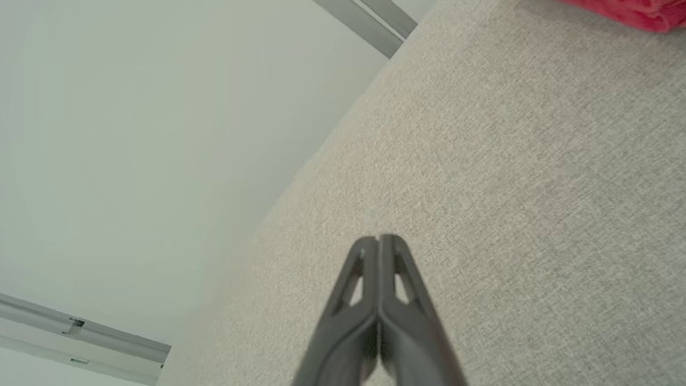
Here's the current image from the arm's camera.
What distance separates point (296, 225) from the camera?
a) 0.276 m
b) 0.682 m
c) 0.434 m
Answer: c)
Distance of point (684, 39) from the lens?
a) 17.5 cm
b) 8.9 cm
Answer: a)
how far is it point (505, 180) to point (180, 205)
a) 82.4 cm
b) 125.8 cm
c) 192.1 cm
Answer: a)
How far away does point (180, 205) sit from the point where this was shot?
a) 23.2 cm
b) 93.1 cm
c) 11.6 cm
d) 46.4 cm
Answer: b)
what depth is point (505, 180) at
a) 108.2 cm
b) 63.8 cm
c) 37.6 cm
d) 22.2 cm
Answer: d)
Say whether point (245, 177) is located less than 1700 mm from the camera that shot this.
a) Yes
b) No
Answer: a)
